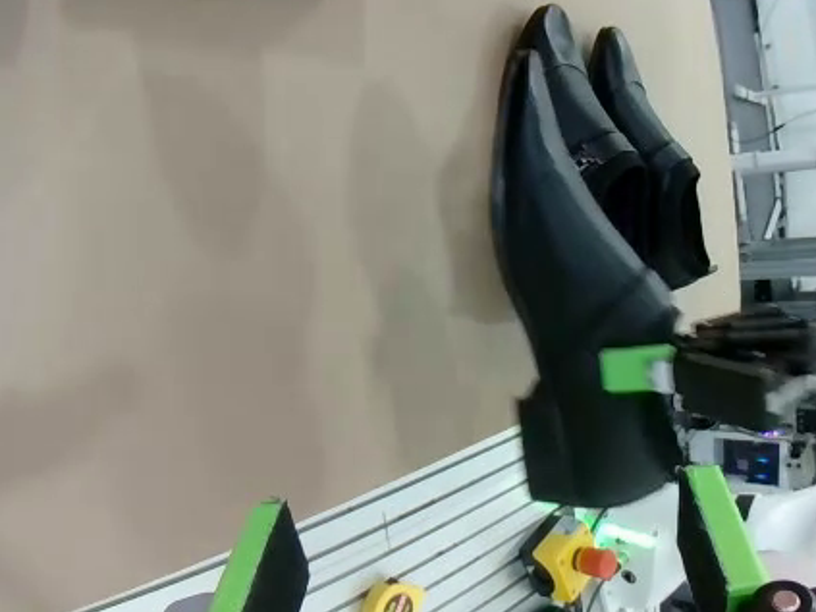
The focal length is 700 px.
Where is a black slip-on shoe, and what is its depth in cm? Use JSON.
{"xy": [606, 161], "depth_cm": 54.6}
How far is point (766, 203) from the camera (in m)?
3.956
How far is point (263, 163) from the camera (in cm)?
41.1
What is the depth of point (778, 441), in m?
2.665
